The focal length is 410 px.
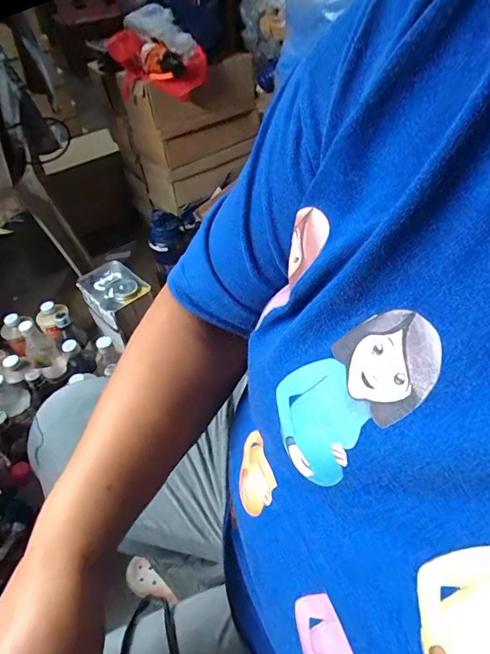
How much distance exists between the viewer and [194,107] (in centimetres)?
100.7

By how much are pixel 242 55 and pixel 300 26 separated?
0.456 metres

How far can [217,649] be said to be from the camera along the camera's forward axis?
307 mm

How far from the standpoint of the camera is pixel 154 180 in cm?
120.1

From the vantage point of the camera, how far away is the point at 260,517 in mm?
242

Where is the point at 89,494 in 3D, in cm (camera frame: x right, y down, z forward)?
(-9.3, 10.1, 24.3)

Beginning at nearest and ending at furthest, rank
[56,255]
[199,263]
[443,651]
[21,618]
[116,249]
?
[443,651], [21,618], [199,263], [56,255], [116,249]

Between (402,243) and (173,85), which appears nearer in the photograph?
(402,243)

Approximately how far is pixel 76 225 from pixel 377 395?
118.4 cm

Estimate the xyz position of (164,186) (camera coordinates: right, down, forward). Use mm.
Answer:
(-243, -422, 1213)

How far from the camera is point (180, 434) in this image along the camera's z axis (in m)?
0.289

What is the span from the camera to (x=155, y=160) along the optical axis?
1.105 m

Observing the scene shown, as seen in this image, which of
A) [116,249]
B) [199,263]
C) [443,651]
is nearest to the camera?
[443,651]

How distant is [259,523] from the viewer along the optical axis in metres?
0.242

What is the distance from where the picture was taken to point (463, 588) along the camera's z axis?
14.4 cm

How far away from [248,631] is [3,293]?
1.184 metres

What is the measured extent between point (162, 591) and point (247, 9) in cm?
130.0

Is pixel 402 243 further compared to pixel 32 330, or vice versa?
pixel 32 330

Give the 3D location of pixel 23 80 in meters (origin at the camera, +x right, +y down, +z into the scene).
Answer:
(-0.489, -0.544, 0.894)

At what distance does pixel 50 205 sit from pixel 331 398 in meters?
1.069

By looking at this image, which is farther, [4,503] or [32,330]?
[32,330]

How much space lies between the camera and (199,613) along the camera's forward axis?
35.0cm

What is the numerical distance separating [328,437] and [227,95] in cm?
113.7
